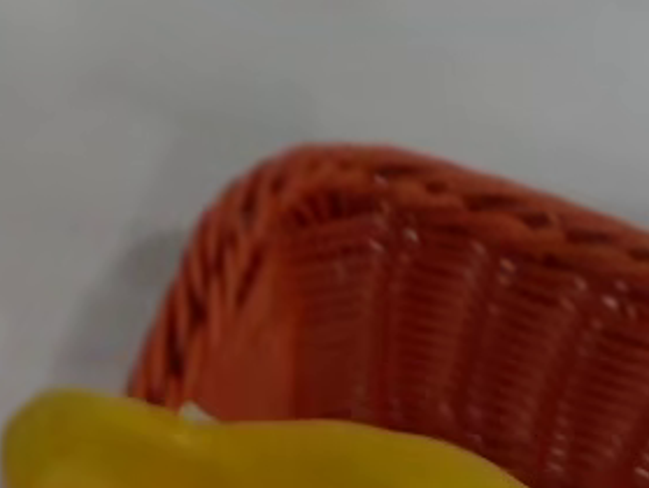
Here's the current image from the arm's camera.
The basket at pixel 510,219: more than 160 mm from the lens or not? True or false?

True.

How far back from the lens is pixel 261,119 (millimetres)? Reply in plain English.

Looking through the camera, pixel 261,119 is about 498 mm away.

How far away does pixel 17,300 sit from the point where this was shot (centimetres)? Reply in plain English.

In camera coordinates, pixel 17,300 has a depth of 47.0 cm.

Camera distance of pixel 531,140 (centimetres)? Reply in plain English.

Pixel 531,140 appears at a camera distance of 49.4 cm.

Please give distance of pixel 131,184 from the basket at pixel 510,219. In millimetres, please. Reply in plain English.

Measured in 3D, the distance from pixel 131,184 to the basket at pixel 510,219 is 186 mm.

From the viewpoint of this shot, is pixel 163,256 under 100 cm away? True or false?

True.

